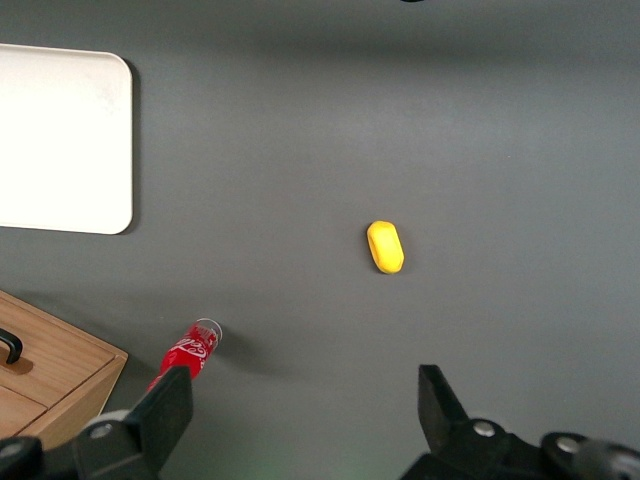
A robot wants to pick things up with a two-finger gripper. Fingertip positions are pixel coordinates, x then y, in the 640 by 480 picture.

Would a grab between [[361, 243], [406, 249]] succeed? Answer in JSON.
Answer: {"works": true}

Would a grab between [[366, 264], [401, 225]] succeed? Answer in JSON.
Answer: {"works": true}

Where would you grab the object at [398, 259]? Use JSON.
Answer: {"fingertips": [[364, 252], [403, 239]]}

